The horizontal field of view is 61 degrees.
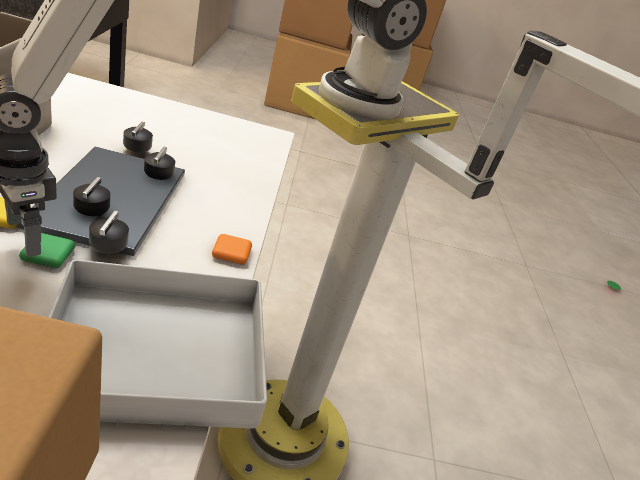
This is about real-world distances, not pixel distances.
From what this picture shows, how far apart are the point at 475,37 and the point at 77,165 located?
4239 millimetres

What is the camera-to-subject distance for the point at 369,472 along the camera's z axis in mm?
1495

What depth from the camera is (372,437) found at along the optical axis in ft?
5.221

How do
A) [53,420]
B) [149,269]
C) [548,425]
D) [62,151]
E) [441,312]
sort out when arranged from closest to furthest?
[53,420], [149,269], [62,151], [548,425], [441,312]

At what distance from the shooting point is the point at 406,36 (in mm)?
783

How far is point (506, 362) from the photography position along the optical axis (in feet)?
6.598

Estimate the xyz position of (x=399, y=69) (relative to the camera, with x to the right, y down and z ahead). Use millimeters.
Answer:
(119, -254, 805)

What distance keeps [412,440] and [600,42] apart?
13.638ft

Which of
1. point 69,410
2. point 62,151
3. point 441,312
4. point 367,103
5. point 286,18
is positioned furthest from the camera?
point 286,18

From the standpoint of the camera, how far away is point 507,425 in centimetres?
176.0

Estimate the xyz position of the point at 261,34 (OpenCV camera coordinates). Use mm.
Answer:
(-502, -1764, 4630)

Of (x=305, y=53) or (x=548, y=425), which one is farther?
(x=305, y=53)

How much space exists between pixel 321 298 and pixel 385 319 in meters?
0.895

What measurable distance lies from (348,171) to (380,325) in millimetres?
1197

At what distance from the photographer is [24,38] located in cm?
61.8

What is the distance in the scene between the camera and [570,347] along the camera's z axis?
2183 millimetres

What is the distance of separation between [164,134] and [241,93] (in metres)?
2.433

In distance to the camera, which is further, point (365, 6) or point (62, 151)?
point (62, 151)

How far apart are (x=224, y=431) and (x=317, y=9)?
252.3cm

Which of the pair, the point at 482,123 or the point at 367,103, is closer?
the point at 367,103

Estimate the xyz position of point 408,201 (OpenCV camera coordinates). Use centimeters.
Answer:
(47.0, -20.4, 286.3)

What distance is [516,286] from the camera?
8.043 ft

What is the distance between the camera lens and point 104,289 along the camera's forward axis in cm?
76.2
